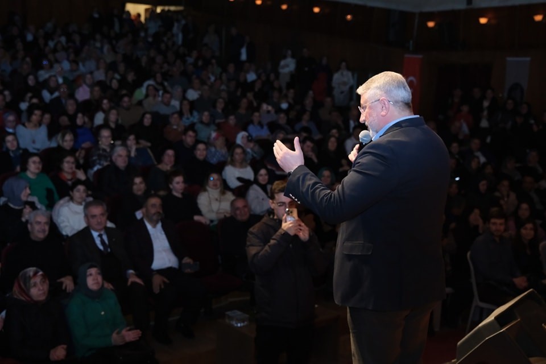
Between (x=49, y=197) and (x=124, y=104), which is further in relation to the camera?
(x=124, y=104)

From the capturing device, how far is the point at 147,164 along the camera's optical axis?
6566 mm

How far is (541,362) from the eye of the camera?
2008 millimetres

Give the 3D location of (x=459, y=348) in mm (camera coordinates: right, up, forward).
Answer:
(581, -519, 2018)

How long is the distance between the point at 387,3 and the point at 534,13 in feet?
8.90

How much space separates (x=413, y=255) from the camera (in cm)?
174

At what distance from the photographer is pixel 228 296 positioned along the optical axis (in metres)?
5.23

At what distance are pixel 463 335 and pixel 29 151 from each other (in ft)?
14.0

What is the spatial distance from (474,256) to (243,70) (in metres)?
6.60

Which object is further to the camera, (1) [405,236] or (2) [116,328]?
(2) [116,328]

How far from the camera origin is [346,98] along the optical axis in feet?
38.0

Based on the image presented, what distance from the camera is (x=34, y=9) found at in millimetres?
11695

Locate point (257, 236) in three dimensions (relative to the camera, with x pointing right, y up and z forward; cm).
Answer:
(-8, -30, 350)

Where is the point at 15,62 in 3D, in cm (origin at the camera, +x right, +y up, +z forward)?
(-341, 158, 854)

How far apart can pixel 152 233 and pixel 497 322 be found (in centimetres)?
301

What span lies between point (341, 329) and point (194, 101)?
16.3 feet

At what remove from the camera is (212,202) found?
5.71 metres

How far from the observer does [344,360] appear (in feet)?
14.0

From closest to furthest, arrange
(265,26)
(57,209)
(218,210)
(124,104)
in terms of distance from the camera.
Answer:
(57,209)
(218,210)
(124,104)
(265,26)

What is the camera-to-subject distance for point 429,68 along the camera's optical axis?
12.7 m

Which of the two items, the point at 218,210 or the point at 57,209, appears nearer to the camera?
the point at 57,209

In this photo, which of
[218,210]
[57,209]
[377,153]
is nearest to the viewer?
[377,153]

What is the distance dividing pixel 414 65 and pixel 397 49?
0.59 m
